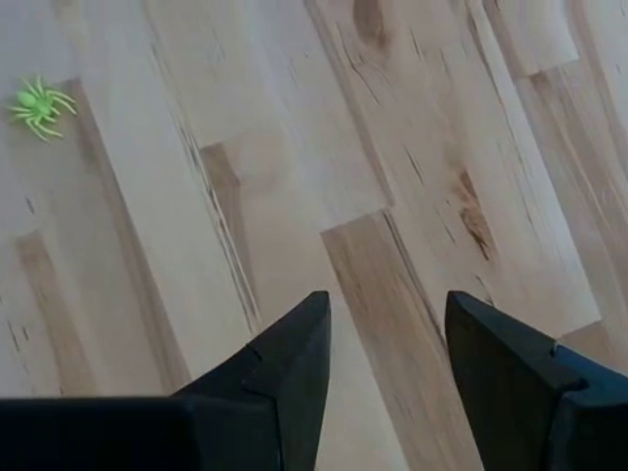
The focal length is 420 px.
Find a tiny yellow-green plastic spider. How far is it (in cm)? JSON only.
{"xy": [39, 97], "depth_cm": 21.6}
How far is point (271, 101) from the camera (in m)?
0.227
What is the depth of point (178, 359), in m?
0.218
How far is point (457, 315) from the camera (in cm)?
9.6
